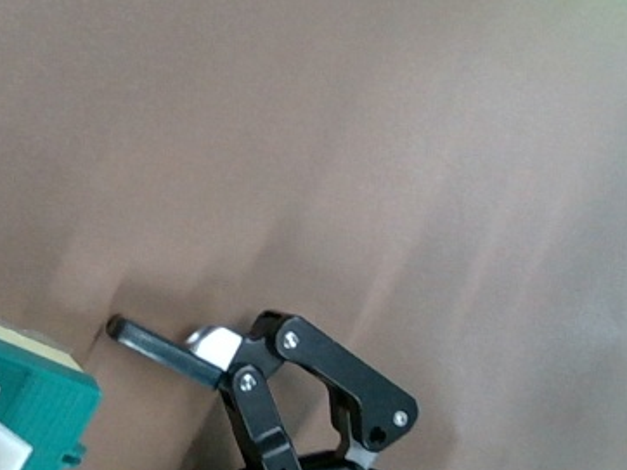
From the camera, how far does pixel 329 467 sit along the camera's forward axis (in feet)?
0.70

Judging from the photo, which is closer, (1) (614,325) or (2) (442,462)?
(2) (442,462)

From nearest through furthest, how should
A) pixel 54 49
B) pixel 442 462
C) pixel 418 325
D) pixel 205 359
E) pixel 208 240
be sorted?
pixel 54 49, pixel 205 359, pixel 208 240, pixel 418 325, pixel 442 462

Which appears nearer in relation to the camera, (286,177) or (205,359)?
(205,359)

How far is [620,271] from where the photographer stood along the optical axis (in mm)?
424

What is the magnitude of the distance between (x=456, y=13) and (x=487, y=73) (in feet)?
0.11

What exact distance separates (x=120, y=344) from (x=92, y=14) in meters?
0.10

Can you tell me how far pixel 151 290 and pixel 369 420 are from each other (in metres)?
0.08

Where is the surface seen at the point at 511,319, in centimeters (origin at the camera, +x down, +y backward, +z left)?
(4.4, -36.2, -10.2)

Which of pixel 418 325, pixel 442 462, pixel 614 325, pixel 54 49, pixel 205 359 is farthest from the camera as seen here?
pixel 614 325

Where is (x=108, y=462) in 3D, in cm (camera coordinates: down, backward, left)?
(7.9, -22.5, 7.2)

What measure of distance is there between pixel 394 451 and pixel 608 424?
8.24 inches

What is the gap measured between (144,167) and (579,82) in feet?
0.78

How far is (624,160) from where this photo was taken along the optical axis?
39.6 cm

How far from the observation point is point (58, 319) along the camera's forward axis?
0.20 m

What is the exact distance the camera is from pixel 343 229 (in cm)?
27.1

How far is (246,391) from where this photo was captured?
20.6 centimetres

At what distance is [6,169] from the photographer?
18.2 centimetres

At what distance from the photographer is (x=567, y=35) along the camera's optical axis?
0.34 metres

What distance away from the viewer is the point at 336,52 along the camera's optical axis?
0.25 m

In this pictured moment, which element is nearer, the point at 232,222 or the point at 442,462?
the point at 232,222

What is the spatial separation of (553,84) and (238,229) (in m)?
0.19

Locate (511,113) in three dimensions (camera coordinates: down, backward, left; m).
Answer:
(-0.056, -0.322, -0.090)
